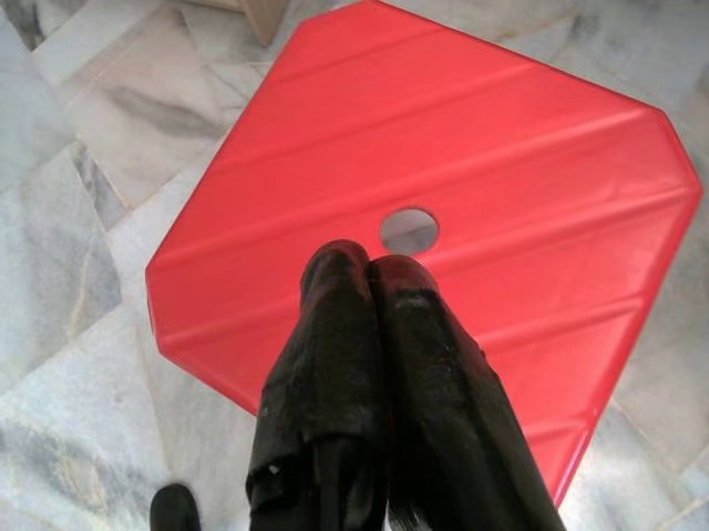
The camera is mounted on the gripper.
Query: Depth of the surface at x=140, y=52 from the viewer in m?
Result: 0.873 m.
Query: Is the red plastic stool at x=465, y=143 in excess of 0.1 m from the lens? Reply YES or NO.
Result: YES.
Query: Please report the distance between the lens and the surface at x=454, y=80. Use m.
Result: 0.274 m.
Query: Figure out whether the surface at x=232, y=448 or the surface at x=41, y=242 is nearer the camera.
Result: The surface at x=232, y=448.
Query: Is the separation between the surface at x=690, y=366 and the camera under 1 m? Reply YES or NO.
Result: YES.
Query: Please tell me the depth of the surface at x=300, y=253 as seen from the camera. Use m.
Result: 0.263 m.
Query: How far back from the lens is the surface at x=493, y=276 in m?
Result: 0.244 m.
